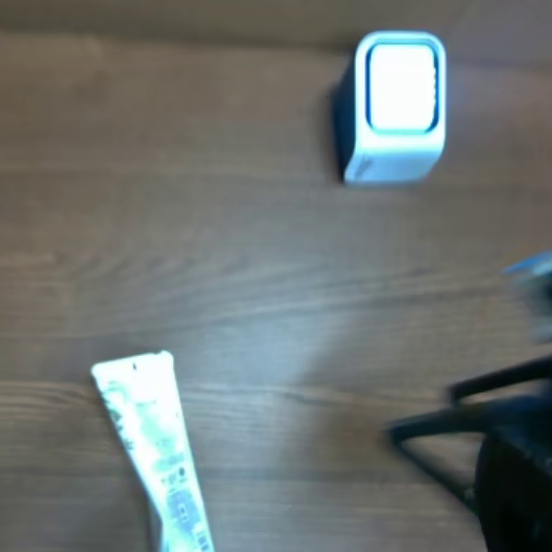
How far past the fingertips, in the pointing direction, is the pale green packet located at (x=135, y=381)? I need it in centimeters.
27.5 centimeters
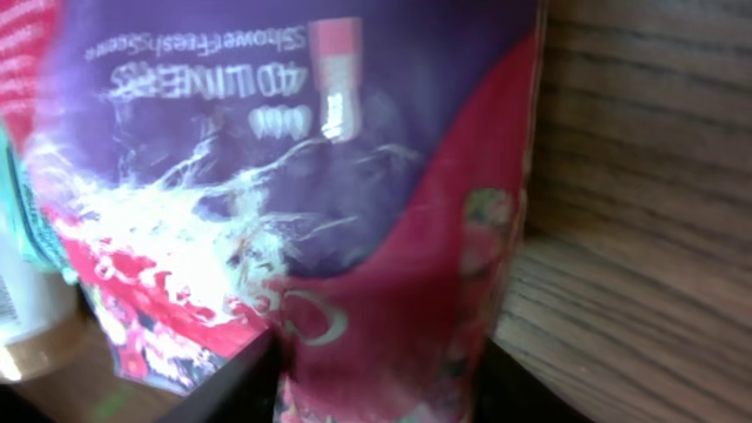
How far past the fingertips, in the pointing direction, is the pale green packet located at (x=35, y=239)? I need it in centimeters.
5.4 centimeters
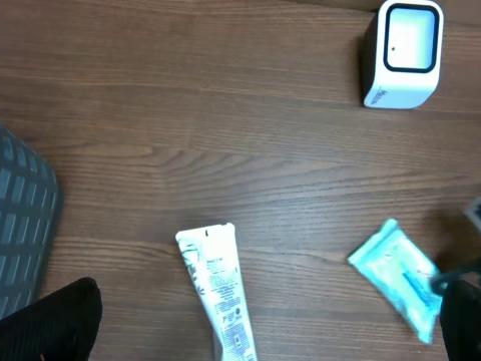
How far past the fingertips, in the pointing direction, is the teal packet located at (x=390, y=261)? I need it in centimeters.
26.2 centimeters
